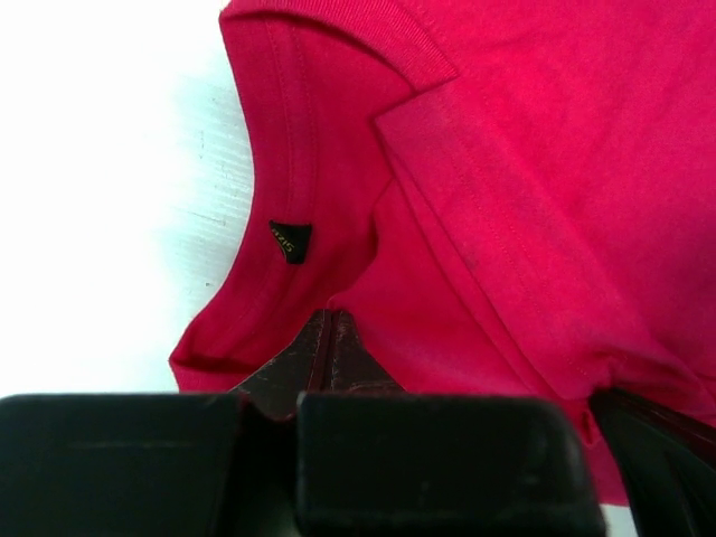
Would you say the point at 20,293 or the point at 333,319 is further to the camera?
the point at 20,293

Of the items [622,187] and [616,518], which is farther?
[616,518]

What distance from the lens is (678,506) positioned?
6.27 inches

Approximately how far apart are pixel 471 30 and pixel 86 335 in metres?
0.199

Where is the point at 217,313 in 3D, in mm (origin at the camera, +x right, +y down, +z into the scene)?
(-56, 17, 185)

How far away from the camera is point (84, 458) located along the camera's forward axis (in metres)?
0.032

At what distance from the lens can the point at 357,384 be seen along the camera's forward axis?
8.5 centimetres

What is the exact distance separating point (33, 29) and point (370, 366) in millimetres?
158

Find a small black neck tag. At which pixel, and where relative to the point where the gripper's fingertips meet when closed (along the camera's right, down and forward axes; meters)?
(290, 238), offset (-0.017, -0.030, 0.017)

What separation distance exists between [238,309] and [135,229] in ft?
0.170

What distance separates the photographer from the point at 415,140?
0.156 metres

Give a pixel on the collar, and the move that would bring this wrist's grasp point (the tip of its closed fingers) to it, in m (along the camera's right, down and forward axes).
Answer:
(369, 40), offset (0.012, -0.091, -0.009)

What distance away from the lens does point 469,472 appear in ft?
0.100

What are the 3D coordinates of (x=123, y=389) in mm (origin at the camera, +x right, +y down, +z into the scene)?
(-108, 56, 209)

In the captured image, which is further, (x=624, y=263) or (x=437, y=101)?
(x=624, y=263)

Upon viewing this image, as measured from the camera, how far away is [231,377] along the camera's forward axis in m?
0.193

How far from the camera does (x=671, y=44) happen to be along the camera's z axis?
0.149 metres

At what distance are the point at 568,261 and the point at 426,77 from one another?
92 mm

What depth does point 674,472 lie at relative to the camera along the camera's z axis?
0.531 ft
